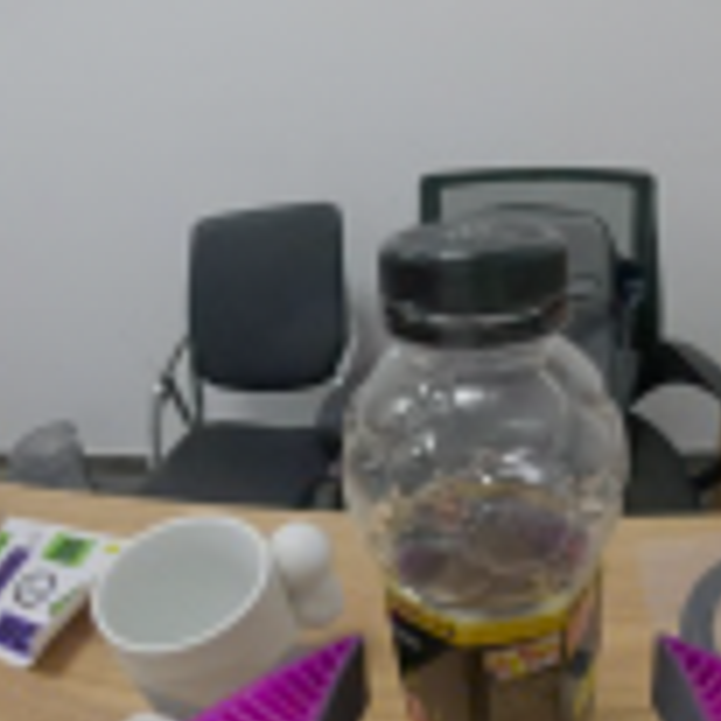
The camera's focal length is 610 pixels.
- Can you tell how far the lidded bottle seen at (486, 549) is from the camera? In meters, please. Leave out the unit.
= 0.127
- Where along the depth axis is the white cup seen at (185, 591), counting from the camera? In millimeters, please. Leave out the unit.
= 293
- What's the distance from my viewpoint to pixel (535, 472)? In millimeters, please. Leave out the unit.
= 124
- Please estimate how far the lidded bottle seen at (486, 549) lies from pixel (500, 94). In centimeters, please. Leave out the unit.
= 135.3
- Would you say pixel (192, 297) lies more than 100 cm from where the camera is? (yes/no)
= Yes
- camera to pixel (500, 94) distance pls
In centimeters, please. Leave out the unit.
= 128.2
